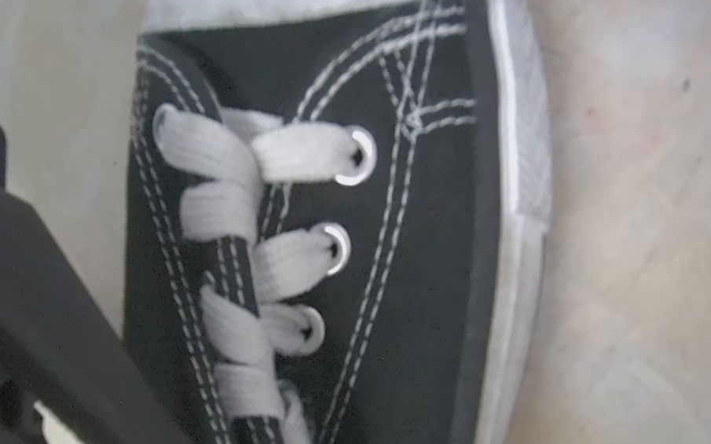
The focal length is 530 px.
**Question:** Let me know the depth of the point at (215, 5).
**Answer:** Around 0.115 metres.

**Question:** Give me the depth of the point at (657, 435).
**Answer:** It's about 0.094 metres away.

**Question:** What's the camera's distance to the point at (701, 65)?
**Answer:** Somewhere near 0.110 metres.

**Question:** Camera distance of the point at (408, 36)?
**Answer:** Its depth is about 0.099 metres.

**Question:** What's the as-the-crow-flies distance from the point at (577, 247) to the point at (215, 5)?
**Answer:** roughly 0.085 metres

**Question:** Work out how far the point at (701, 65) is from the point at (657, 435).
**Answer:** approx 0.064 metres

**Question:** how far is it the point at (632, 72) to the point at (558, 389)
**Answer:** It's about 0.059 metres.

